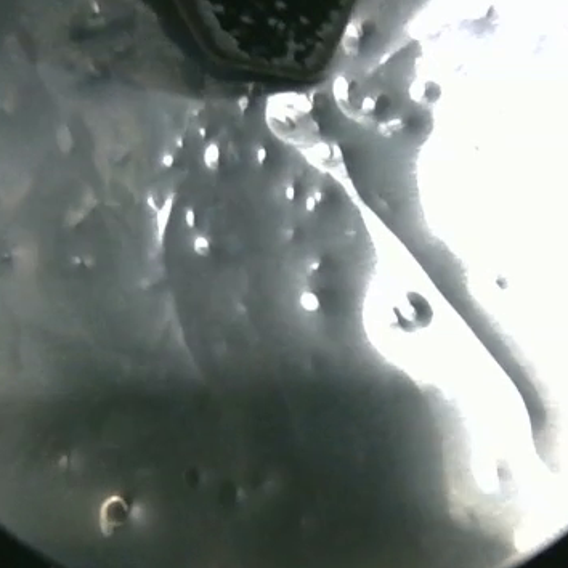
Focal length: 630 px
- How close are the fingertips to the dimpled round silver metal lid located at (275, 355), distance-wise in centimetres?
- 9.6 cm.
